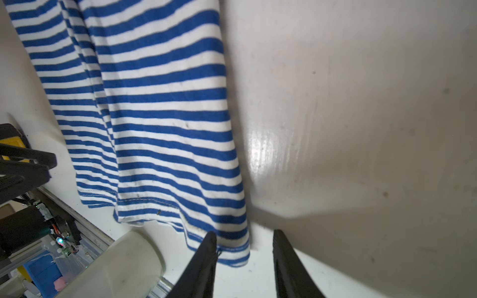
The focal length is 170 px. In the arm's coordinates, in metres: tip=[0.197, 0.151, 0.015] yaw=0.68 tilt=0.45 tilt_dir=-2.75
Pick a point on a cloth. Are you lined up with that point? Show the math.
Cloth: at (128, 59)
Spot straight below the gripper: (246, 233)
Gap right in the picture ≈ -0.077 m
Gap up in the picture ≈ 0.091 m
Picture right, in the arm's axes = (cos(yaw), sin(yaw)) = (cos(0.68), sin(0.68)) = (0.778, 0.629)
Picture up, in the arm's axes = (-sin(yaw), cos(yaw)) = (-0.629, 0.778)
Move = gap right · picture right + gap up · picture up = -0.077 · (0.778, 0.629) + 0.091 · (-0.629, 0.778) = (-0.117, 0.022) m
New position = tip + move = (0.197, 0.151) + (-0.117, 0.022) = (0.080, 0.173) m
Distance to move = √((-0.117)² + 0.022²) = 0.119 m
Lined up (within 0.02 m)? 0.119 ≥ 0.02, so no
